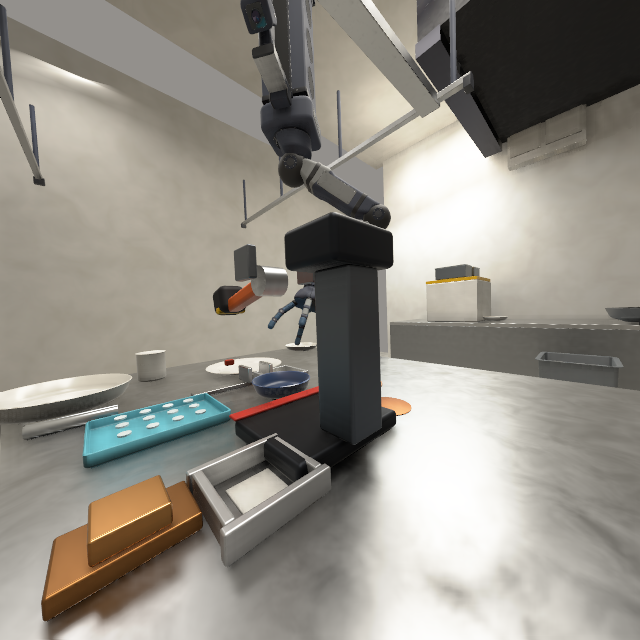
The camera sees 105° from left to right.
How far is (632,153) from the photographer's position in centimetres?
255.5

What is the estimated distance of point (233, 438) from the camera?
1.400ft

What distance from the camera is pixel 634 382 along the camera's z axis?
6.547 feet

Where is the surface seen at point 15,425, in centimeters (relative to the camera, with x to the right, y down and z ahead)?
(-64.4, 22.3, 51.5)

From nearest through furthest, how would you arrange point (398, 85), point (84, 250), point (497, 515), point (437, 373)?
1. point (497, 515)
2. point (437, 373)
3. point (398, 85)
4. point (84, 250)

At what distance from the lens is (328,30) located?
246.4 centimetres

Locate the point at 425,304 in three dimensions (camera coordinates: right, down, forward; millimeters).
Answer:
(1839, -270, 4244)

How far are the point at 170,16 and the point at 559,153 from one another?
174.82 inches

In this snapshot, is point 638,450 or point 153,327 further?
point 153,327

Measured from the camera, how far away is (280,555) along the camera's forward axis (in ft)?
0.718

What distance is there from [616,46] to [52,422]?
4.296 metres

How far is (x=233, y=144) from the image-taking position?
3776 mm

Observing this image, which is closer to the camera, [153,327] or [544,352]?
[544,352]

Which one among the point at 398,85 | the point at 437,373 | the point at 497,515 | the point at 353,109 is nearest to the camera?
the point at 497,515

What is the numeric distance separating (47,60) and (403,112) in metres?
4.136

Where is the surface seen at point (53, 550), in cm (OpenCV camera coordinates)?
(-23.3, 20.2, 21.3)

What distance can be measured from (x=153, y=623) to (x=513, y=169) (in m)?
4.677

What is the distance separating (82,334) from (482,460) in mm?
3637

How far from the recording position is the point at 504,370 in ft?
8.636

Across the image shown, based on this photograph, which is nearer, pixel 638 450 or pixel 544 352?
pixel 638 450

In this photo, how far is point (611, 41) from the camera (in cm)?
204.8

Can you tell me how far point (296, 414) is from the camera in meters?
0.445

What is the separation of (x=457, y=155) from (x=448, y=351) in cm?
305.7
